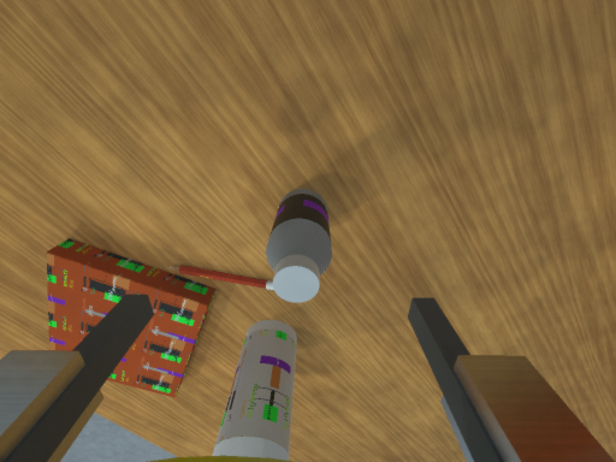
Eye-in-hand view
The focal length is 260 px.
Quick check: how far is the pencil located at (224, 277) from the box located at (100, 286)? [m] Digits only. 0.13
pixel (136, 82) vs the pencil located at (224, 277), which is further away pencil located at (224, 277)
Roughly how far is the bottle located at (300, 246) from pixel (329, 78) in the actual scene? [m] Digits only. 0.14
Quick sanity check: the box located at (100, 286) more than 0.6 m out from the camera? no
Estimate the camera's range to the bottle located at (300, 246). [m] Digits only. 0.18
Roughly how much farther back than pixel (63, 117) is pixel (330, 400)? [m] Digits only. 0.19
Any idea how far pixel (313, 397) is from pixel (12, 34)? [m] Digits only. 0.53
